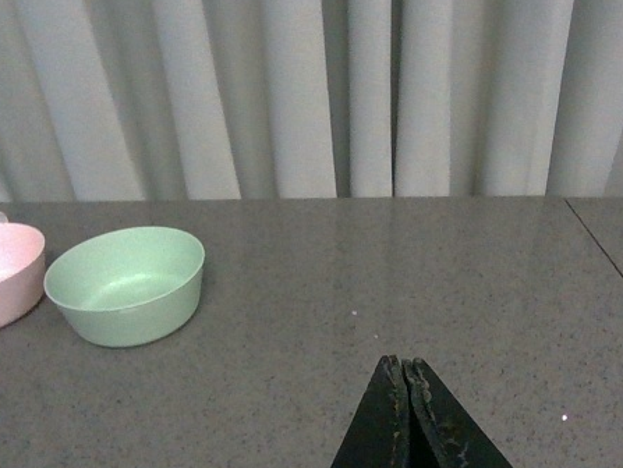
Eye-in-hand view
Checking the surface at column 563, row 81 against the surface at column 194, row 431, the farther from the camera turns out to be the surface at column 563, row 81.
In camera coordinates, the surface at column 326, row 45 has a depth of 23.0 inches.
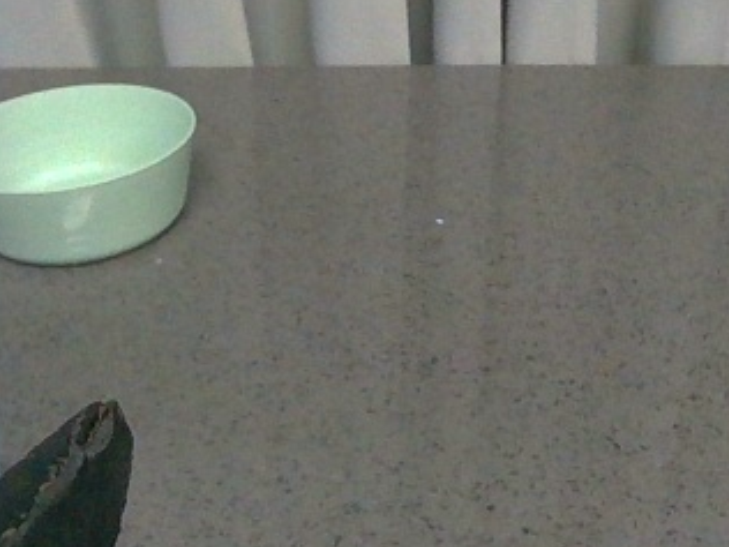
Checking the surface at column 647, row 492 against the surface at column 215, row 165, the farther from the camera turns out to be the surface at column 215, row 165.
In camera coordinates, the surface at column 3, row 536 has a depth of 3.0 inches.
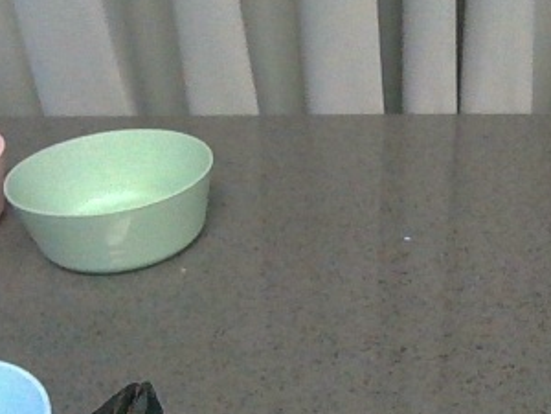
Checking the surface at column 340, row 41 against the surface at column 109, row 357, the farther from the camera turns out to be the surface at column 340, row 41.
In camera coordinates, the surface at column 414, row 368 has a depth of 13.5 inches.
